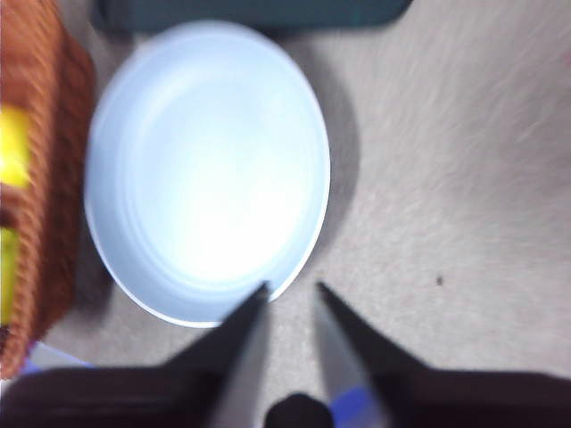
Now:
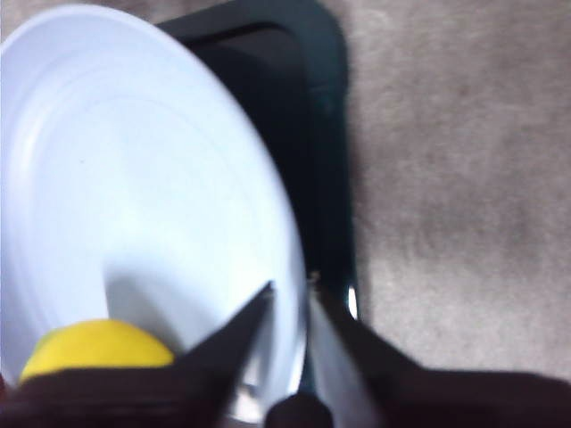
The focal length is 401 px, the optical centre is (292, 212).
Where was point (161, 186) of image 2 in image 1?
out of view
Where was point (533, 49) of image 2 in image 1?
out of view
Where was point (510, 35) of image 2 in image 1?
out of view
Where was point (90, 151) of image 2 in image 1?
out of view
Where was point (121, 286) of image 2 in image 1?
out of view
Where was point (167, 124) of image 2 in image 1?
out of view
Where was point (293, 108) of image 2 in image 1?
out of view
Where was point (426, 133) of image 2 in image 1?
out of view
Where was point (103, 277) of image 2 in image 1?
out of view
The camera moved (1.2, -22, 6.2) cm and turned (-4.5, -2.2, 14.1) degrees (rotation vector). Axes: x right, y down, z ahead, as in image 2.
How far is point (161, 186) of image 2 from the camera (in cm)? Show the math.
Same point in image 1: out of view, so can't triangulate
Depth by eye ≈ 17.5 cm
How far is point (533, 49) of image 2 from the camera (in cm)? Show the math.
Same point in image 1: out of view, so can't triangulate
Depth by eye ≈ 11.7 cm
